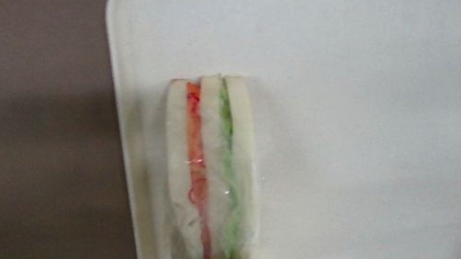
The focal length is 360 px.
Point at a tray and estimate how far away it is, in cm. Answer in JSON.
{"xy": [379, 114], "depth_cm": 24.1}
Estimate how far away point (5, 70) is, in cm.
23.1
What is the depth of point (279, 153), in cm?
24.6
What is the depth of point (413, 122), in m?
0.243
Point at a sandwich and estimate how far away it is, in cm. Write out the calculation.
Pixel: (212, 215)
Opposite edges: (170, 214), (255, 213)
Span in the image = sqrt((255 - 170)**2 + (214 - 213)**2) = 85 px
Actual span ~ 4.1 cm
Depth = focal length * actual span / span in the image = 360 * 4.1 / 85 = 17.4 cm
